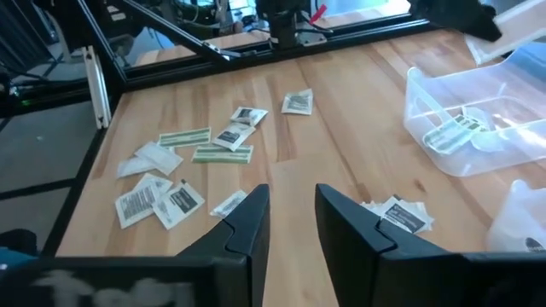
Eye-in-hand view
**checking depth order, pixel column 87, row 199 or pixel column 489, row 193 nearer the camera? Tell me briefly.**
The nearer one is pixel column 489, row 193.

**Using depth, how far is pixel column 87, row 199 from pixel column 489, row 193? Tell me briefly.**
About 50.8 cm apart.

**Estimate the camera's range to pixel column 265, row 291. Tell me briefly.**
The depth is 27.1 cm.

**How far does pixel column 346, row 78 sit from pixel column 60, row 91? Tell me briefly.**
It's about 58.9 cm.

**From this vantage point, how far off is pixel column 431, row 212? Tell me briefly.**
Pixel column 431, row 212 sits about 30.4 cm away.

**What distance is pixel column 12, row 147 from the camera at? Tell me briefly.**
It's about 186.6 cm away.

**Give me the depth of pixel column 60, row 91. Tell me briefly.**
Estimated at 58.3 cm.

